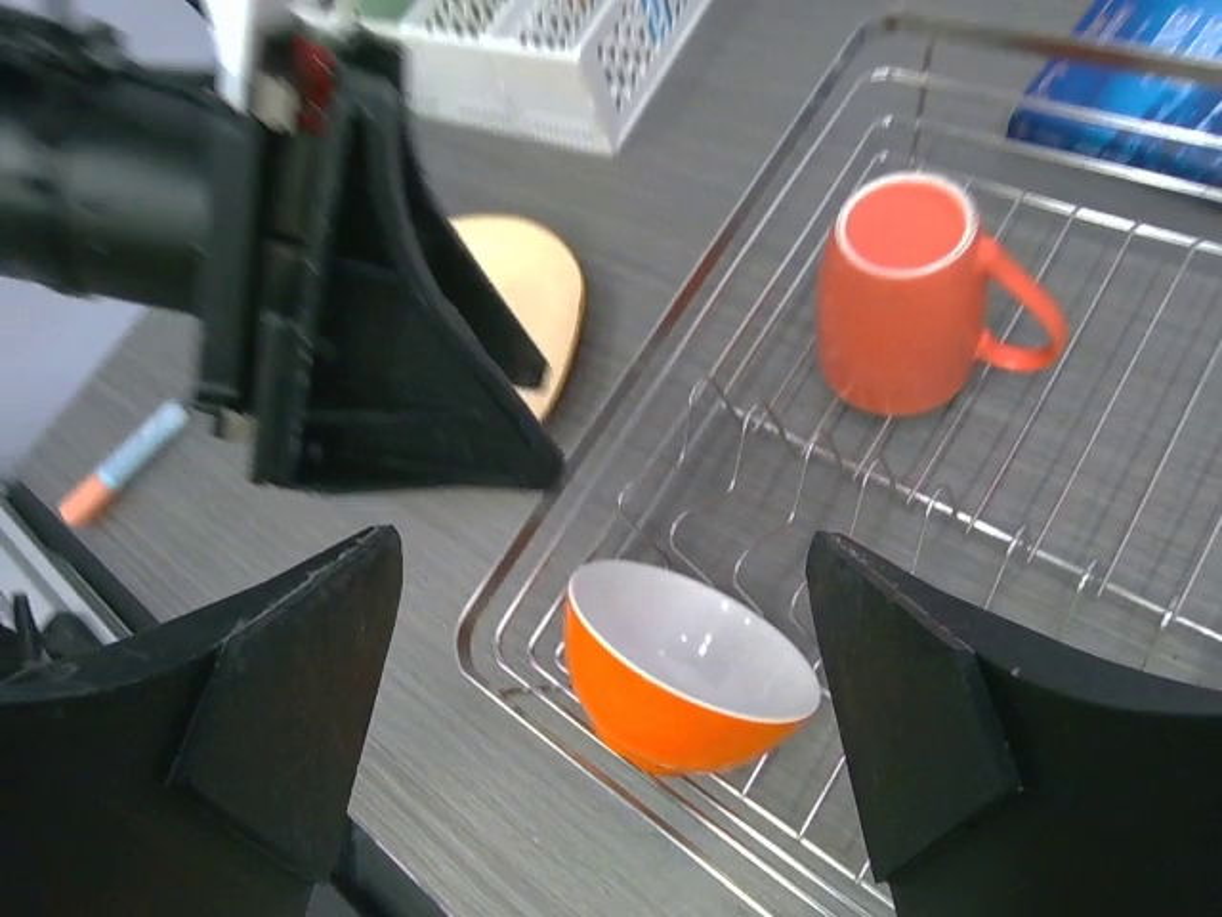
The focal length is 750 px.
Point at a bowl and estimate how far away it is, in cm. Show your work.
Pixel: (673, 692)
Opposite edges: (566, 602), (777, 743)
Span in the image = √((777 − 566)² + (743 − 602)²) = 254 px
Actual span ≈ 9.7 cm
Depth = focal length × actual span ÷ span in the image = 750 × 9.7 ÷ 254 = 28.6 cm
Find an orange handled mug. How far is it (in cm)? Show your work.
Pixel: (909, 262)
Opposite edges: (818, 325), (1008, 256)
Span in the image = √((1008 − 818)² + (325 − 256)²) = 202 px
Actual span ≈ 8.6 cm
Depth = focal length × actual span ÷ span in the image = 750 × 8.6 ÷ 202 = 31.9 cm
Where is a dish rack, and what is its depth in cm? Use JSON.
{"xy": [1054, 497], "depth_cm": 37.9}
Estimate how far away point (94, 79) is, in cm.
17.2
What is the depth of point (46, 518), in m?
0.595
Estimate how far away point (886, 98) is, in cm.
50.4
